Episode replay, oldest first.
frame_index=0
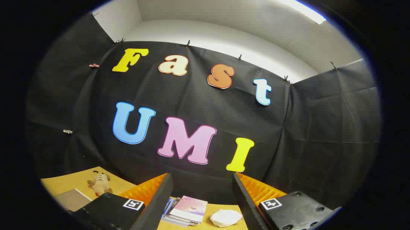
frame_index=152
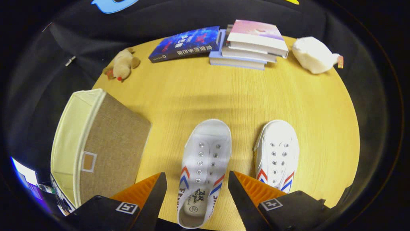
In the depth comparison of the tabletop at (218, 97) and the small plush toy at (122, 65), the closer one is the tabletop.
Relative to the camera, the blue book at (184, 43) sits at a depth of 38.1 cm.
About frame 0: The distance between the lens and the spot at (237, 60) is 99.2 cm.
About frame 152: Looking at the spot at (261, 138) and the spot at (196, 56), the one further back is the spot at (196, 56).
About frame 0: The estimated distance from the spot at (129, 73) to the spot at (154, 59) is 25.8 cm.
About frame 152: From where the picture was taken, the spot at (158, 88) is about 38.0 cm away.
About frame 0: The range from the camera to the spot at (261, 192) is 7.9 cm.
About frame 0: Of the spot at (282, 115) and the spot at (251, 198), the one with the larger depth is the spot at (282, 115).
